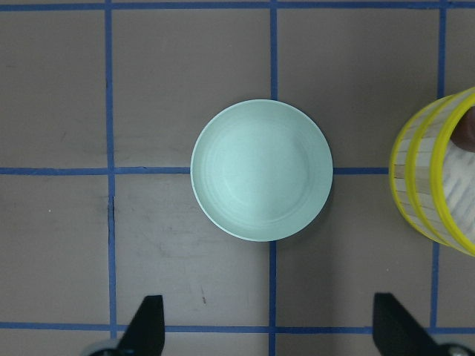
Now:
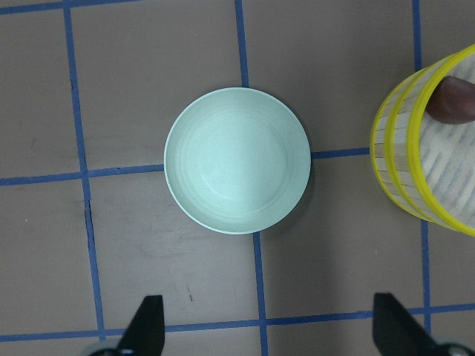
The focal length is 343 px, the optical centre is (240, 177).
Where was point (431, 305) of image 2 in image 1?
[437, 325]
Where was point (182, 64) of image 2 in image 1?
[216, 73]
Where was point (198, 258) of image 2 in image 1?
[214, 261]
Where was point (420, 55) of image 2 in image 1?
[443, 83]
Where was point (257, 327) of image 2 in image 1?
[267, 334]
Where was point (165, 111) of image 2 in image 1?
[194, 117]
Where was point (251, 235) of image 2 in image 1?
[268, 243]
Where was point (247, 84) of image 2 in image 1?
[276, 97]
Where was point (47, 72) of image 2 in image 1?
[85, 69]
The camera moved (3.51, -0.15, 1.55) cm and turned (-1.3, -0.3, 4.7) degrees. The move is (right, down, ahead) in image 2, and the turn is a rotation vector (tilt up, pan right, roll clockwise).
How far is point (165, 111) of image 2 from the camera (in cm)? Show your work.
In image 1: (194, 117)
Lens distortion: small
With the camera's turn undone = (194, 117) rotated by (1.3, 0.3, -4.7) degrees = (191, 113)
Disparity in x = 191 - 165 = 26 px
Pixels from centre = 191 - 240 = -49 px
Depth = (focal length * move right - pixels from centre * move ahead) / disparity = (343 * 3.51 - (-49) * 1.55) / 26 = (1203.93 - (-75.95)) / 26 = 1279.88 / 26 = 49.2 cm
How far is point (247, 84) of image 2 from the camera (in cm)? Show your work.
In image 1: (276, 97)
Lens distortion: small
With the camera's turn undone = (276, 97) rotated by (1.3, 0.3, -4.7) degrees = (271, 86)
Disparity in x = 271 - 247 = 24 px
Pixels from centre = 271 - 240 = 31 px
Depth = (focal length * move right - pixels from centre * move ahead) / disparity = (343 * 3.51 - 31 * 1.55) / 24 = (1203.93 - 48.05) / 24 = 1155.88 / 24 = 48.2 cm
